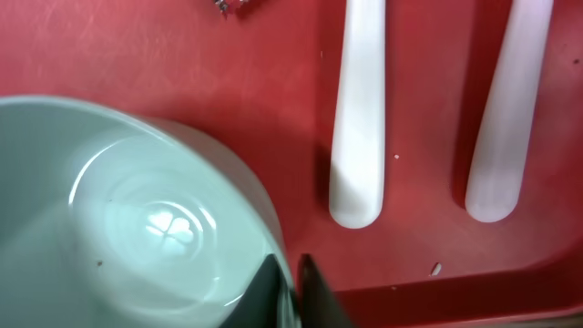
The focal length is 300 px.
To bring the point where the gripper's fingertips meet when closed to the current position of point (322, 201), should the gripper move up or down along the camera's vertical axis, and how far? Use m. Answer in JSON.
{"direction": "up", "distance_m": 0.018}

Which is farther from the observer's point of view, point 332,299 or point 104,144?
point 104,144

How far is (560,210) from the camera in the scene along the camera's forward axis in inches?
5.11

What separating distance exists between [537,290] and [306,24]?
6.12 inches

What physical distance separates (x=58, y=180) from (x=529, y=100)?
0.180 m

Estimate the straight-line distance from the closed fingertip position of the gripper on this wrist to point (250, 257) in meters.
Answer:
0.033

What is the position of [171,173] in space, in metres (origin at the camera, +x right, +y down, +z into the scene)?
(-0.047, 0.003, 0.114)

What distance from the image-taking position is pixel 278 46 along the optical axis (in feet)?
0.362

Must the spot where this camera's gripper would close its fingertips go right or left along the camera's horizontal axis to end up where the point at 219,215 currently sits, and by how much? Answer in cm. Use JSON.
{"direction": "left", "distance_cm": 2.8}

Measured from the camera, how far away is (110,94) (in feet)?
0.374

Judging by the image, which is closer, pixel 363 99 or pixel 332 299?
pixel 332 299

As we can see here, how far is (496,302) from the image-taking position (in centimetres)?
13.2

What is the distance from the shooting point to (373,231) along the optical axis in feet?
0.430

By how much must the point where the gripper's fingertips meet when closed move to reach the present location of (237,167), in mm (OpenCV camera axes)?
(-21, -33, 21)

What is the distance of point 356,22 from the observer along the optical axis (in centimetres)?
10.0

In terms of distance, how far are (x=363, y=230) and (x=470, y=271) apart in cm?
5.6

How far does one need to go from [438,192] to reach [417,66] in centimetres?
5.4

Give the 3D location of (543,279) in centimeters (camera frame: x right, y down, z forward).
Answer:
(11.7, 5.3, 13.6)

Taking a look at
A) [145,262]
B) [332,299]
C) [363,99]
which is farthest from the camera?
[145,262]

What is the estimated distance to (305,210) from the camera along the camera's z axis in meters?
0.128

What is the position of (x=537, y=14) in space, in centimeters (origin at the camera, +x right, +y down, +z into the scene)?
(8.6, -5.3, 10.3)

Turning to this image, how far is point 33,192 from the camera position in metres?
0.105

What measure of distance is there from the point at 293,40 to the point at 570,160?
12.6 cm

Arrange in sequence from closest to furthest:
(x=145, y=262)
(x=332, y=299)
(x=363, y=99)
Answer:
(x=332, y=299), (x=363, y=99), (x=145, y=262)

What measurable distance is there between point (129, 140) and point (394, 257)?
0.398 feet

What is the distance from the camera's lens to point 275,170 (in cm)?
12.3
